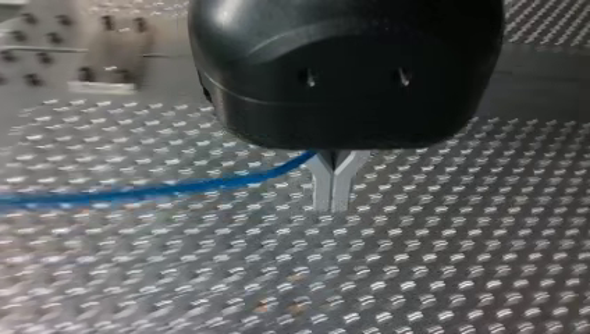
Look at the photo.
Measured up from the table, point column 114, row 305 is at zero centimetres.
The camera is twenty-four centimetres above the table.
